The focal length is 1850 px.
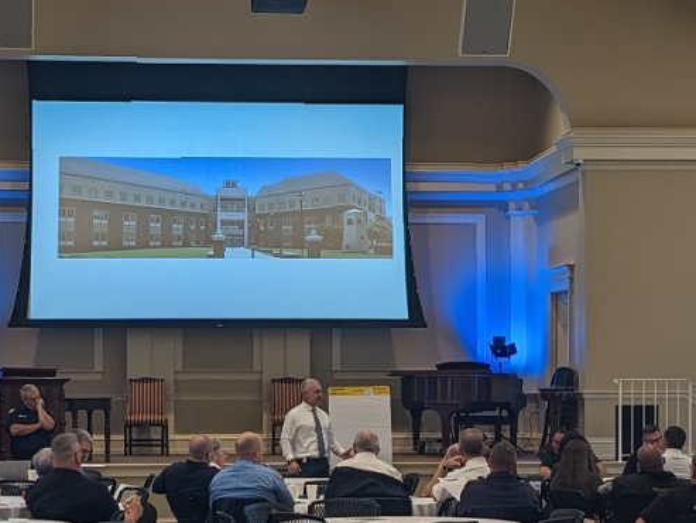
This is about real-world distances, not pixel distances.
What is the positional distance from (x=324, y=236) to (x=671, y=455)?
6967 millimetres

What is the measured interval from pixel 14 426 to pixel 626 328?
5184mm

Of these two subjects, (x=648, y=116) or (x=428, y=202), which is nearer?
(x=648, y=116)

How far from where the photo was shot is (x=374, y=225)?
1778cm

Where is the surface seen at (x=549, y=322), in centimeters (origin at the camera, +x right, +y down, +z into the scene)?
(195, 59, 1781)

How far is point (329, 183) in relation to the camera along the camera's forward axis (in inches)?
700

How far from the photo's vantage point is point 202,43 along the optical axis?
1566 centimetres

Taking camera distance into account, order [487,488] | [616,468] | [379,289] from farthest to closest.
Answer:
[379,289], [616,468], [487,488]

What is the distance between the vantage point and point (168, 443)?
59.0 ft

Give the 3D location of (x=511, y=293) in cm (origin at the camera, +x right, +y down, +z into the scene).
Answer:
(167, 32, 1880)

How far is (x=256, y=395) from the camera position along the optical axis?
1839 cm

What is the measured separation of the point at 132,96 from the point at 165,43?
217 centimetres

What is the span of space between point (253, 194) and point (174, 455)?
2607 mm

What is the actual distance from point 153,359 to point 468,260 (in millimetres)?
3342

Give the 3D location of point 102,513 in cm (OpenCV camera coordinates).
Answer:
(-117, 120, 896)

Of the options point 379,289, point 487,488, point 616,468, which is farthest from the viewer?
point 379,289

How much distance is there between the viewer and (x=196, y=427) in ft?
60.2

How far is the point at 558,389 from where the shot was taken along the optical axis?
15813 mm

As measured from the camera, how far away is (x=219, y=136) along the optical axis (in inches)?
699

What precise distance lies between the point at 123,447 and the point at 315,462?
18.5ft

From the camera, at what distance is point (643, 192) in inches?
616

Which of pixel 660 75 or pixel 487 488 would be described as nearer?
pixel 487 488

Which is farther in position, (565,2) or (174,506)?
(565,2)
